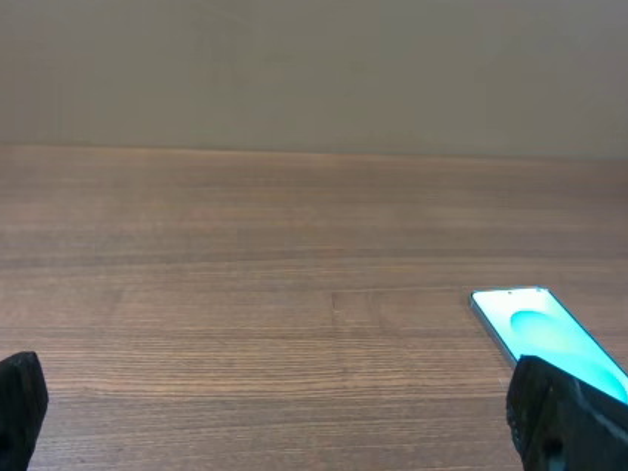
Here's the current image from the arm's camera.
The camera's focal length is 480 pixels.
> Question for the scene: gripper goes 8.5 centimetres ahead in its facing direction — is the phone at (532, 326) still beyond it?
Yep
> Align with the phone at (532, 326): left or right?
Right
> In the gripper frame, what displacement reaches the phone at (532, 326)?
18.3 centimetres to the right, then 16.2 centimetres down, then 20.9 centimetres forward
